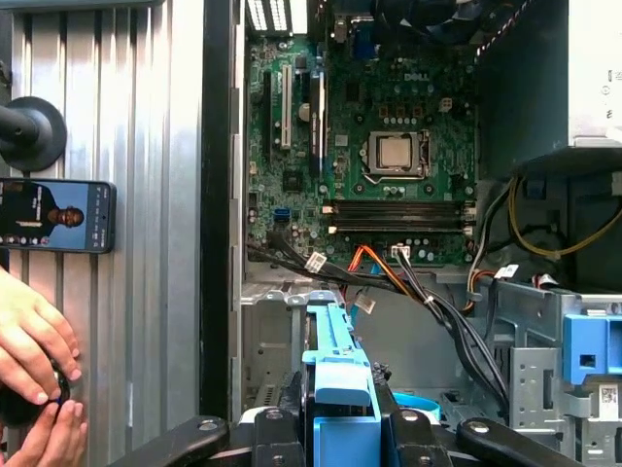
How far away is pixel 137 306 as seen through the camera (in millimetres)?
428

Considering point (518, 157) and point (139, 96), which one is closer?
point (518, 157)

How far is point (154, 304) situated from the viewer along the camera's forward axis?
16.85 inches

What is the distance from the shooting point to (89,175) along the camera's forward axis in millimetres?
427

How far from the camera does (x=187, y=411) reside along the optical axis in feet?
1.405

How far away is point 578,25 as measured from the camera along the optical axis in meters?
0.271

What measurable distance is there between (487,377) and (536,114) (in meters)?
0.217

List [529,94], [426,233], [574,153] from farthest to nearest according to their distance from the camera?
[426,233] → [529,94] → [574,153]

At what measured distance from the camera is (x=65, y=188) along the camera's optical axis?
417 mm

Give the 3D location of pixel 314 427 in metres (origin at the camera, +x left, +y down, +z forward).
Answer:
(-0.001, 0.056, 0.113)

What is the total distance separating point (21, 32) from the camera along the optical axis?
429 mm

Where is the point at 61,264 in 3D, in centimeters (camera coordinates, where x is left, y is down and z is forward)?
(28.4, 3.0, 43.3)

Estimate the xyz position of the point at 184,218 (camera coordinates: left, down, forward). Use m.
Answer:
(0.141, -0.022, 0.428)

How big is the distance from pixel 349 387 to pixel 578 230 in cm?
40.2

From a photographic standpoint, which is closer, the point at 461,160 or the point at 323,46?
the point at 323,46

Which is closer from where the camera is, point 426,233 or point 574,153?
point 574,153

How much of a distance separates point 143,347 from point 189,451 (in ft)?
1.243

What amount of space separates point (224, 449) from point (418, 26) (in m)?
0.364

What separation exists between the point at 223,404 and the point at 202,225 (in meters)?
0.120

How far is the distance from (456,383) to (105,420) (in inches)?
15.68

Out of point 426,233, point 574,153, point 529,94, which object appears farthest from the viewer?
point 426,233

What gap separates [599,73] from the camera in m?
0.270

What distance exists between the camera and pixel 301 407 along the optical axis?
0.405ft
